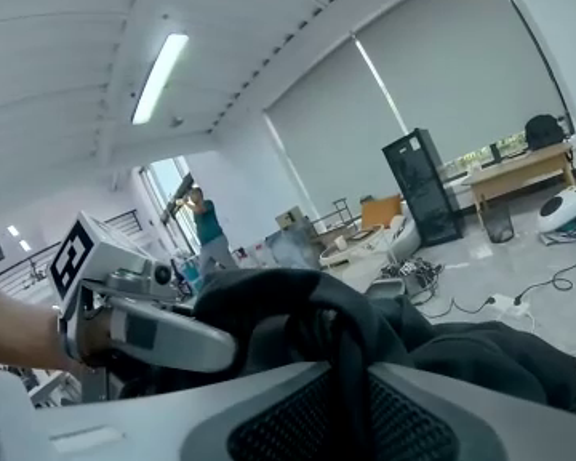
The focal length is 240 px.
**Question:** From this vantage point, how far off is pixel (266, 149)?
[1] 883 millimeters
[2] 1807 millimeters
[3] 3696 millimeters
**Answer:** 3

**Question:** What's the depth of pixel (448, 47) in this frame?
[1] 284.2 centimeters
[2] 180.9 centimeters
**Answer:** 2

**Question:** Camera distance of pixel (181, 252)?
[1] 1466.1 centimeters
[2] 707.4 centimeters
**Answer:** 2

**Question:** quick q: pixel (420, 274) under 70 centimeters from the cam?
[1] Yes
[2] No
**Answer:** 2

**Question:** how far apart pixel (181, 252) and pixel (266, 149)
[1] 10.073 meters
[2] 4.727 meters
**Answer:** 2

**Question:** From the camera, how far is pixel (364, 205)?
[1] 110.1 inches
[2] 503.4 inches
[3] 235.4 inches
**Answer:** 1

